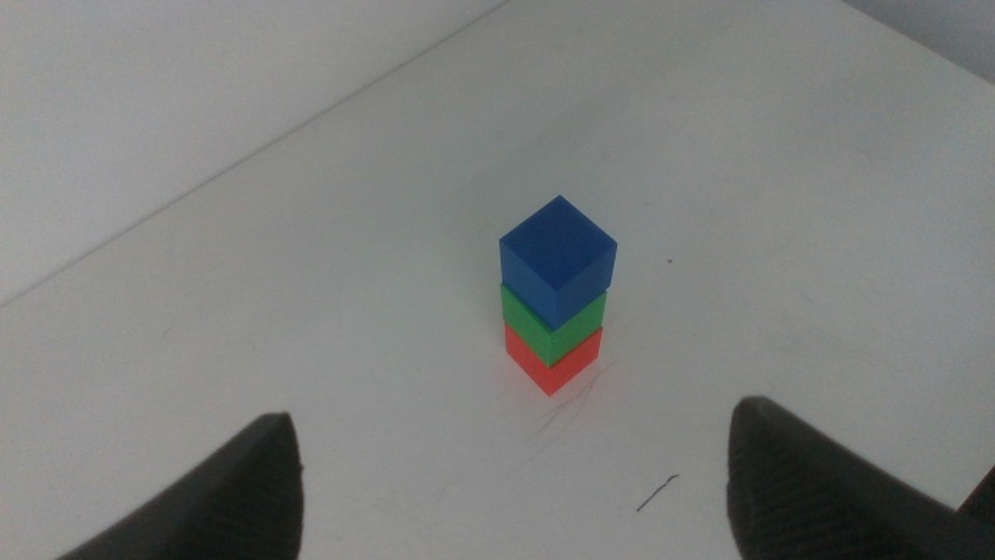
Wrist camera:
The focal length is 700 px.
Is the blue cube further left than the gripper is? Reply YES or NO.
Answer:
NO
What is the remaining forward travel for the fingers to reach the blue cube?
Answer:
27.7 centimetres
